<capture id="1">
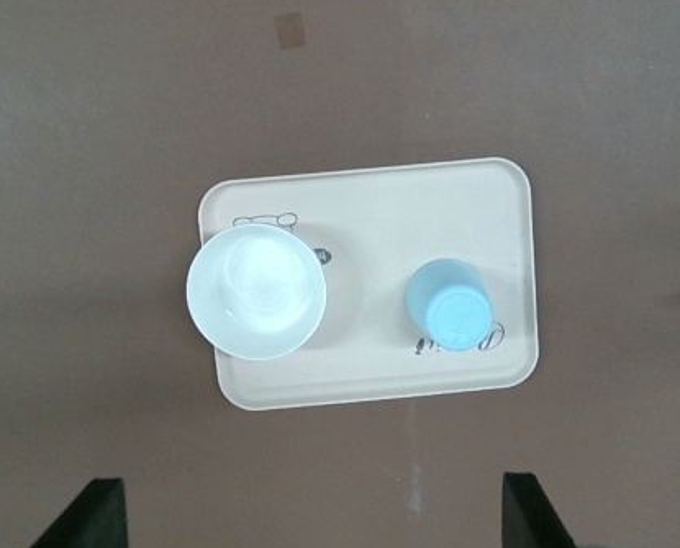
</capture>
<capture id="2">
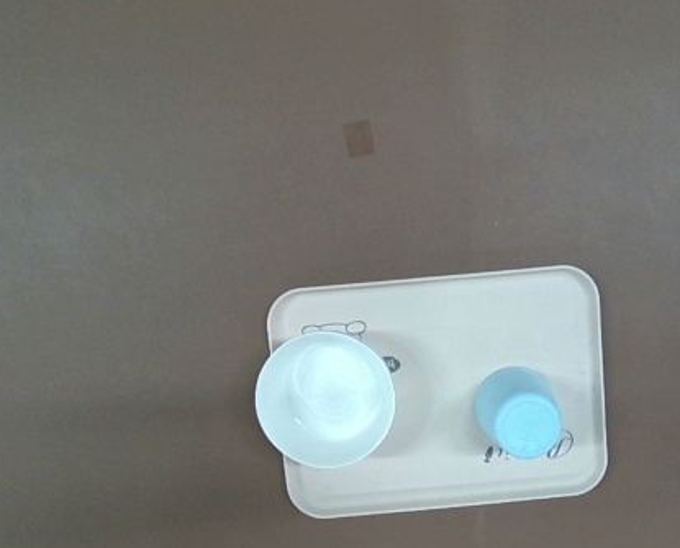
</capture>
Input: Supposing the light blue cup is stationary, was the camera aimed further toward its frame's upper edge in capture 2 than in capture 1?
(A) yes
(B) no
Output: A
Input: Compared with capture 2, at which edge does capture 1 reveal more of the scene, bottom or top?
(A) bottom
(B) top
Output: A
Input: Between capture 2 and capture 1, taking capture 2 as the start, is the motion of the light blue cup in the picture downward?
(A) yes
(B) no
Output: B
